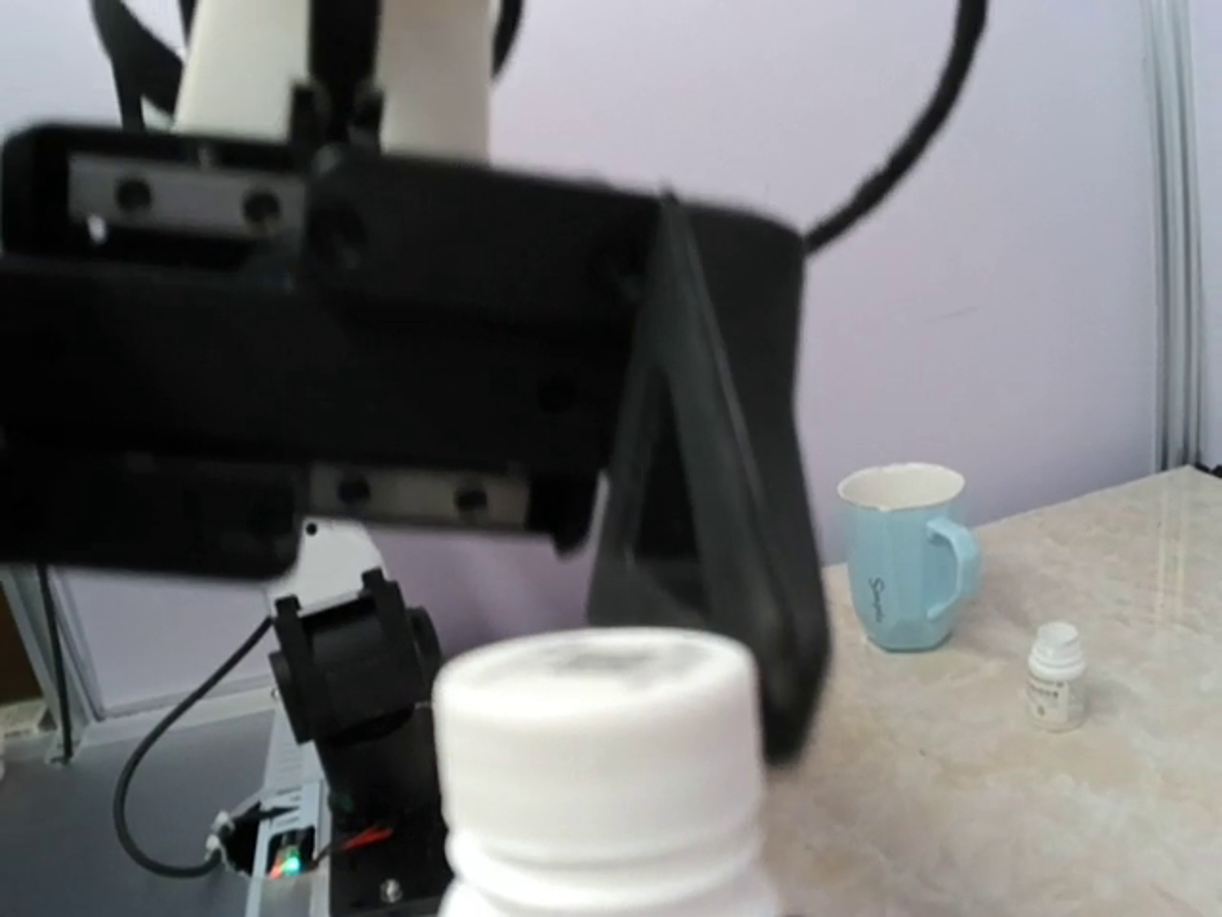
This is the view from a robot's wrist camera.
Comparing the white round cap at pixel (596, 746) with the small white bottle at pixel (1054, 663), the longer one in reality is the small white bottle.
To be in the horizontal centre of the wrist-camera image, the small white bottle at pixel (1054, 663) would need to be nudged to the left.
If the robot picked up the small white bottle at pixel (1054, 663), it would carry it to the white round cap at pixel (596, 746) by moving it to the left in the frame.
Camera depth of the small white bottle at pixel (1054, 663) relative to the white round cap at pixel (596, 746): farther.
